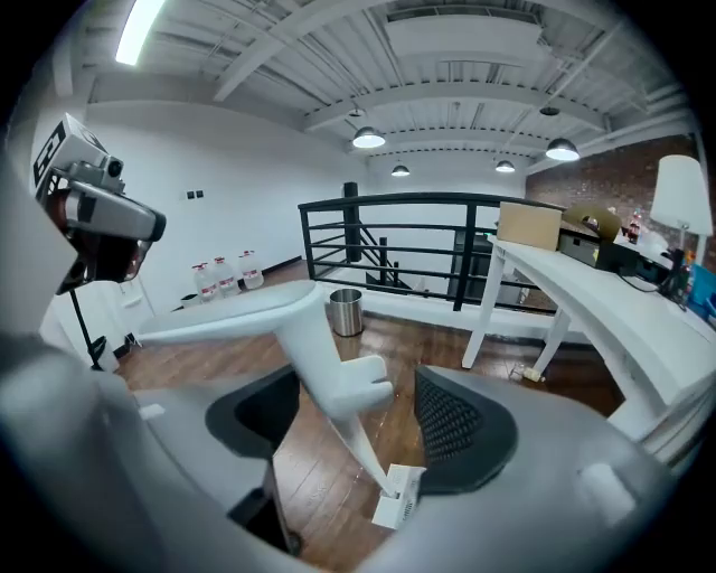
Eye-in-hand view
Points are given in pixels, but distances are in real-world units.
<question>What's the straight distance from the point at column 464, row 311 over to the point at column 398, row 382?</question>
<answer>31.8 inches.</answer>
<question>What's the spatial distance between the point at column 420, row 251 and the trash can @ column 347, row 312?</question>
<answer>28.8 inches.</answer>
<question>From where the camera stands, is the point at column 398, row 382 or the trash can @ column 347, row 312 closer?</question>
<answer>The point at column 398, row 382.</answer>
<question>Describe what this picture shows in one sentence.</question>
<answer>A fisheye gripper view of a white-walled loft room with a wood floor, a black railing, a white desk on the right, and a white plastic-looking object in front of the gripper fingers.</answer>
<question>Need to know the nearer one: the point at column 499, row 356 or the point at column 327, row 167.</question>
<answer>The point at column 499, row 356.</answer>
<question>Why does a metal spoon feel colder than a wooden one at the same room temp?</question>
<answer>Metal conducts heat away from your hand faster than wood does.</answer>
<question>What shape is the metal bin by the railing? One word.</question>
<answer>Cylindrical</answer>
